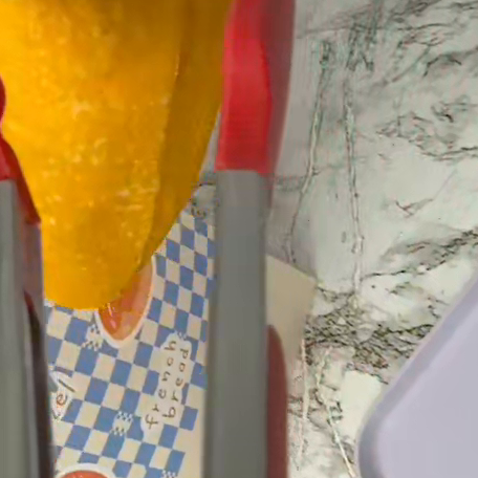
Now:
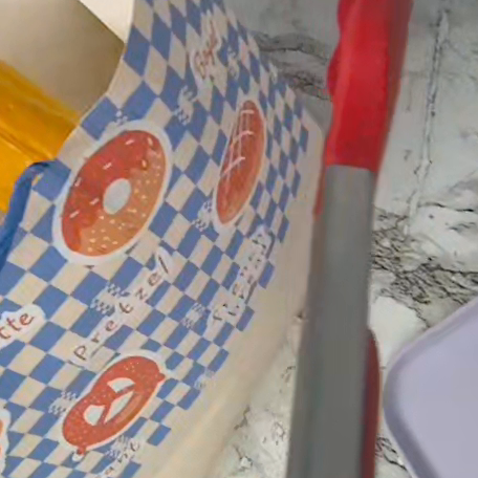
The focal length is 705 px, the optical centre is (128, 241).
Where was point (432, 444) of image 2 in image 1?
out of view
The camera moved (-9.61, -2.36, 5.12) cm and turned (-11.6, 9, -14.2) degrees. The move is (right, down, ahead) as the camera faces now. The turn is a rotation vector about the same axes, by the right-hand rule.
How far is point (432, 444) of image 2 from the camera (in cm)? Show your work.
In image 1: out of view, so can't triangulate
Estimated depth ≈ 37.5 cm
